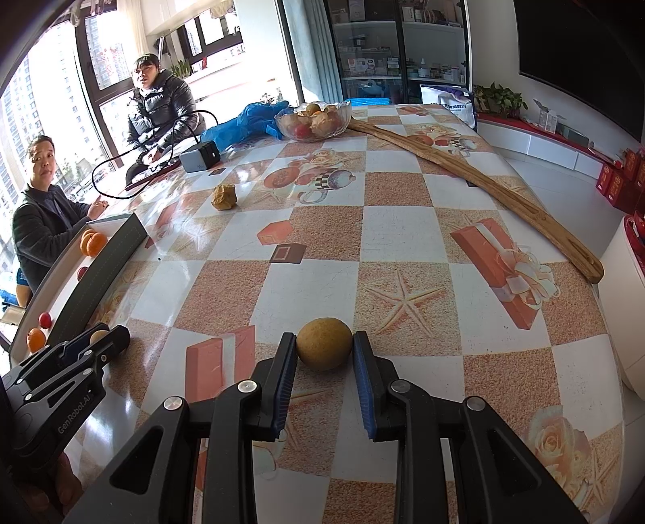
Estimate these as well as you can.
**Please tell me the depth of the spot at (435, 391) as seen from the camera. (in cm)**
10.5cm, roughly.

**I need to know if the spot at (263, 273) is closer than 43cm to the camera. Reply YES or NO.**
YES

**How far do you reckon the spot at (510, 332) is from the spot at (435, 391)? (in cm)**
Roughly 6.0cm.

